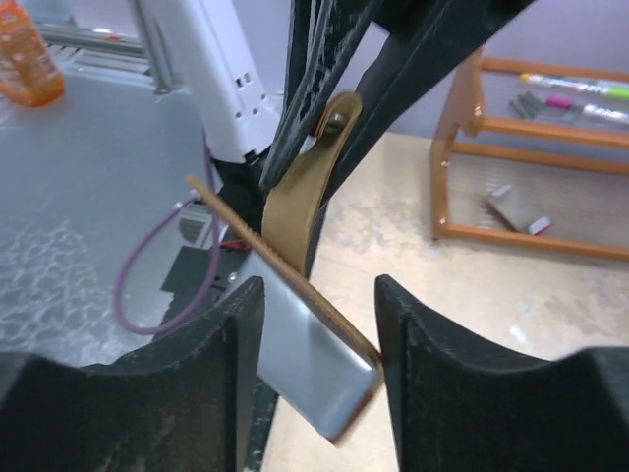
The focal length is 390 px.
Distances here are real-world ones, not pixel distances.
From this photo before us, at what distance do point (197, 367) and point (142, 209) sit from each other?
0.502 metres

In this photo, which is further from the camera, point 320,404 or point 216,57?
point 216,57

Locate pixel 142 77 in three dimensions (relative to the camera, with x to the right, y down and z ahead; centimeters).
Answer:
(-32.7, -29.9, 69.8)

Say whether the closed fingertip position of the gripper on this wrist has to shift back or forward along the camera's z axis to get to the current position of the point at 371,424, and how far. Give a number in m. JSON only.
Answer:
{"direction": "forward", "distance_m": 0.228}

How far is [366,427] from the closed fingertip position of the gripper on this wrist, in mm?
284

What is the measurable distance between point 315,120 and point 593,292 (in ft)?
1.657

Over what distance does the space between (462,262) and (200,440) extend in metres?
0.467

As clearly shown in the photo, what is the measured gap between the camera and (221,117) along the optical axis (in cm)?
34.6

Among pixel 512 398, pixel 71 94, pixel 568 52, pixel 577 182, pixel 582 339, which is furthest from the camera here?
pixel 71 94

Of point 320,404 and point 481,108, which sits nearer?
point 320,404

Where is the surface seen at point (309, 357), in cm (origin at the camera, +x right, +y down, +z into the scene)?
(-0.4, 4.2, 14.0)

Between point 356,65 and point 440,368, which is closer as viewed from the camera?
point 440,368

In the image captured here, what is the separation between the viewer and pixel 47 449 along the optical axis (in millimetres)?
38

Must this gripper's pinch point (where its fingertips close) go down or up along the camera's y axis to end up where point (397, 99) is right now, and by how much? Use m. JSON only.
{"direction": "up", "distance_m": 0.056}

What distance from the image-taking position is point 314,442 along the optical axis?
366 millimetres

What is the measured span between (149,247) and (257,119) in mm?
232

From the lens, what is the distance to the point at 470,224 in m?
0.526

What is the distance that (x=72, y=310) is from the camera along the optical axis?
429 millimetres

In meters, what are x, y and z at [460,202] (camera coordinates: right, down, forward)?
(0.199, -0.056, 0.548)

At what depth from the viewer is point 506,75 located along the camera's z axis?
18.66 inches

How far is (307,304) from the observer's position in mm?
139

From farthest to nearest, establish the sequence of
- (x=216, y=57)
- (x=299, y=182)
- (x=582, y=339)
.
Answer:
(x=582, y=339) > (x=216, y=57) > (x=299, y=182)

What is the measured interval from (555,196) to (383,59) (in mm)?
547

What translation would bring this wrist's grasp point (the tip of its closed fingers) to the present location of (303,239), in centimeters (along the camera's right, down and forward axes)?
(-0.5, -1.6, -1.7)

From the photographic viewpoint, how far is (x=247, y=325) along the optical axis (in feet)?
0.373

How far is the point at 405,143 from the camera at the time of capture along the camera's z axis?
2.060 feet

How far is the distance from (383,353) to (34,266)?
0.495 meters
